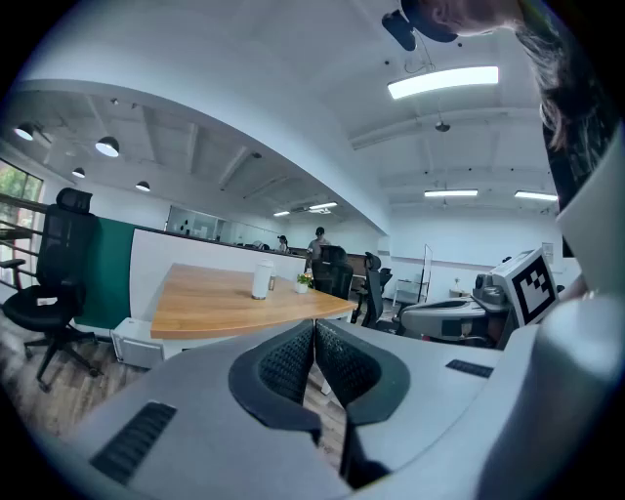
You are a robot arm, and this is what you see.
### How far does the cup at 262,280 lie from the point of view of this shot in feet?
about 2 feet

### How much larger is the depth of the spot at 433,197 than that of the spot at 225,260 in feet?
about 7 feet

### Pick the nearer of the spot at 235,294 and the spot at 425,189.
the spot at 235,294

